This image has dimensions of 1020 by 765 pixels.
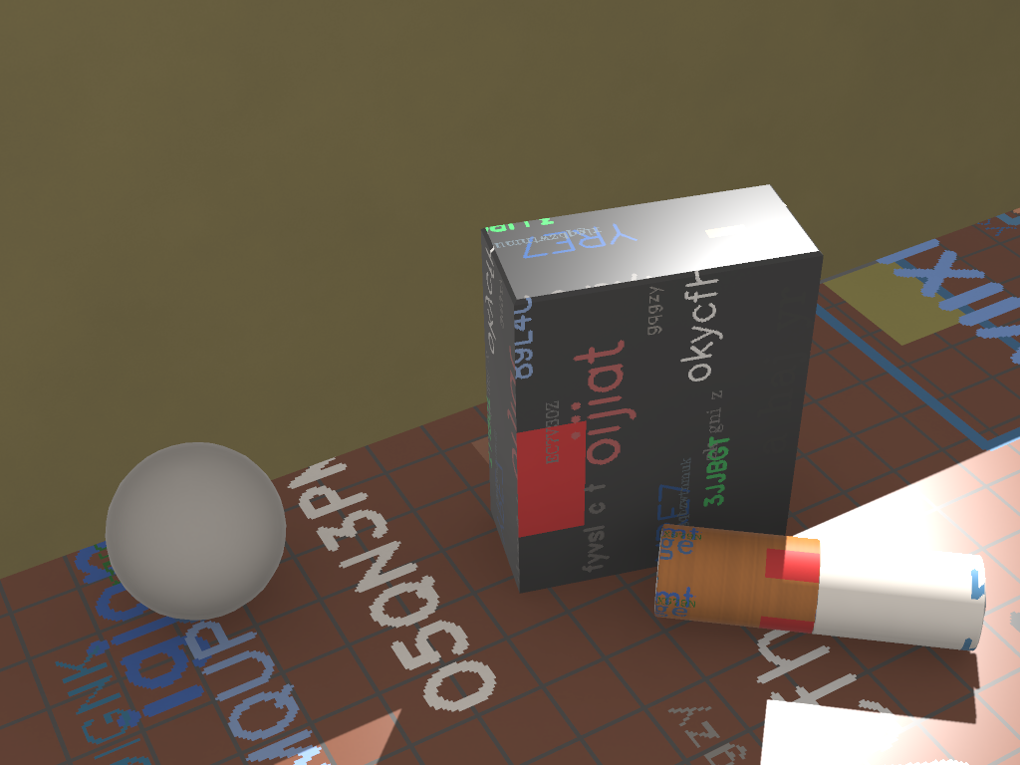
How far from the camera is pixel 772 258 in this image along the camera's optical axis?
1.000 ft

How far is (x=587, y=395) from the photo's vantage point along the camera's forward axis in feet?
1.03

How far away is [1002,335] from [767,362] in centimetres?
13.1

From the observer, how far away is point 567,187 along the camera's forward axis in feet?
2.00

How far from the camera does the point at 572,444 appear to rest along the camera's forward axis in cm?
32.2

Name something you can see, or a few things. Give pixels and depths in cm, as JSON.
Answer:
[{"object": "box", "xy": [643, 377], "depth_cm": 31.5}, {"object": "ball", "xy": [195, 531], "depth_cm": 31.8}]

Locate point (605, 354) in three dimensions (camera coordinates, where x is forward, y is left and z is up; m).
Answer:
(0.308, -0.020, 0.006)

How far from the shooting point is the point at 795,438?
1.107 feet

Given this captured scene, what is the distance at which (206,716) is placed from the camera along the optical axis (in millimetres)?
321

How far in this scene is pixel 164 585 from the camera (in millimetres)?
320

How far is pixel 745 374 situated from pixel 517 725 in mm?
90

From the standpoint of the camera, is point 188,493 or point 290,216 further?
point 290,216

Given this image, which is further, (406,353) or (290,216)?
(406,353)

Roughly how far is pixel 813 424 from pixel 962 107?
1.207 ft

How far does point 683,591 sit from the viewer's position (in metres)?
0.33

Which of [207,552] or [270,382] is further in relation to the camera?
[270,382]

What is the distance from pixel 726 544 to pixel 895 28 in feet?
1.30

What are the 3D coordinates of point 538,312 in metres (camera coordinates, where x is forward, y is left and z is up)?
(0.297, -0.006, 0.014)
